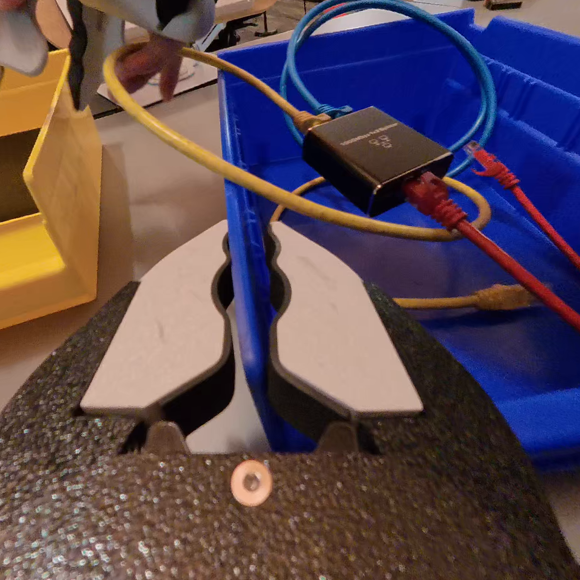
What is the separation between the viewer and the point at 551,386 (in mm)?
181

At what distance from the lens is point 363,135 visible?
6.46 inches

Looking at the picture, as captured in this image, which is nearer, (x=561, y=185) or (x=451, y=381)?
(x=451, y=381)

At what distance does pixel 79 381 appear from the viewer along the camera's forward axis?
6.5 cm

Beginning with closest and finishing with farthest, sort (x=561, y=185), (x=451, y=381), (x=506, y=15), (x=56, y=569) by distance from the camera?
(x=56, y=569) < (x=451, y=381) < (x=561, y=185) < (x=506, y=15)

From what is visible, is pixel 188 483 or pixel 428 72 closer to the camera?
pixel 188 483

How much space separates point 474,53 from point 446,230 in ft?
0.515

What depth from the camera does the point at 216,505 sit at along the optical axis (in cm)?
4.9

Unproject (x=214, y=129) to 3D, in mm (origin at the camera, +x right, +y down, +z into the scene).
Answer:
(-93, -199, 384)

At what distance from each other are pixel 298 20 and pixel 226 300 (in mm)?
4699

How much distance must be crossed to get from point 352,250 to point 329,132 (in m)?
0.091

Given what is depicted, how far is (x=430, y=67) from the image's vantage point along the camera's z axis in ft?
0.907

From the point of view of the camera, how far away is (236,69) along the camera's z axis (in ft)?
0.616

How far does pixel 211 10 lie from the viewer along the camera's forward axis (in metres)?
0.164

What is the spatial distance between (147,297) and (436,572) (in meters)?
0.075

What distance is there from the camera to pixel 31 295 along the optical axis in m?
0.183

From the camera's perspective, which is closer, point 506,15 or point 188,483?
point 188,483

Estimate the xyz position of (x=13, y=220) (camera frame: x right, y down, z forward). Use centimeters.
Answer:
(-26.1, -6.5, 28.3)

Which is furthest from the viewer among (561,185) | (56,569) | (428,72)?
(428,72)

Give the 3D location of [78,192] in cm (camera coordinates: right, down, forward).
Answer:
(-15.7, -7.2, 22.5)

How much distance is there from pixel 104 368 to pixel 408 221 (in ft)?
0.742

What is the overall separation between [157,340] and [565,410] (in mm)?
118

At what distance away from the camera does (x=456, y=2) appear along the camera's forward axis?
2.277ft
